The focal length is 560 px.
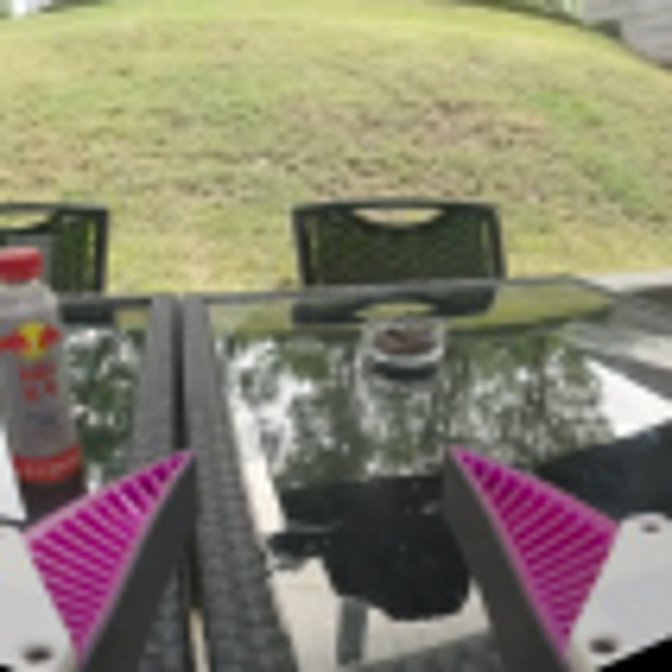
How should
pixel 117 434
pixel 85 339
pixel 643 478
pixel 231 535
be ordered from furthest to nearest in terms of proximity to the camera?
1. pixel 85 339
2. pixel 117 434
3. pixel 643 478
4. pixel 231 535

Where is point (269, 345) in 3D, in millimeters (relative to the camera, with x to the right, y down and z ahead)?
(-84, 13, 707)

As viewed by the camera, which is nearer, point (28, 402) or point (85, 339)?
point (28, 402)

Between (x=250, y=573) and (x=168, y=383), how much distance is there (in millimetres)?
292

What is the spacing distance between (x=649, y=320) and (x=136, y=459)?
782 millimetres

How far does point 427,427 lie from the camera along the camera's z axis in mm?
505

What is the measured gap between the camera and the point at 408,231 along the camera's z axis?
46.41 inches

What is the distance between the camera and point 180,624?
26.5cm

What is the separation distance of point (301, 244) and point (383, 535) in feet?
2.722

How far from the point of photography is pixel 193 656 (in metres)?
0.249

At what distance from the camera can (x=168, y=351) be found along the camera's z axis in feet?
2.125

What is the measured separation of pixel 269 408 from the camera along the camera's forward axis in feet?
1.771

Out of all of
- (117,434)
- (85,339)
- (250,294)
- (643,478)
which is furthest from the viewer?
(250,294)

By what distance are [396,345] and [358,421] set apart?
0.176m

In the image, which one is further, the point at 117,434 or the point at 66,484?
the point at 117,434

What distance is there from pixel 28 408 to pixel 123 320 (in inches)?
16.91

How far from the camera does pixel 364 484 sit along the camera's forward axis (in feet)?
1.371

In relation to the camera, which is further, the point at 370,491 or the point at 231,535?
the point at 370,491

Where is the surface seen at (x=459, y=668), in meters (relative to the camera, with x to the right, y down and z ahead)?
(0.064, 0.175, 0.241)

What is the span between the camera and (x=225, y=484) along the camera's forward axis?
15.74 inches

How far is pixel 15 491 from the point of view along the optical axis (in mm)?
360

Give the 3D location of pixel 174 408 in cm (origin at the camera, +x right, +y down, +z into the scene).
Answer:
(-15.1, 7.3, 51.1)

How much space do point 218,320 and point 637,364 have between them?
1.911 ft
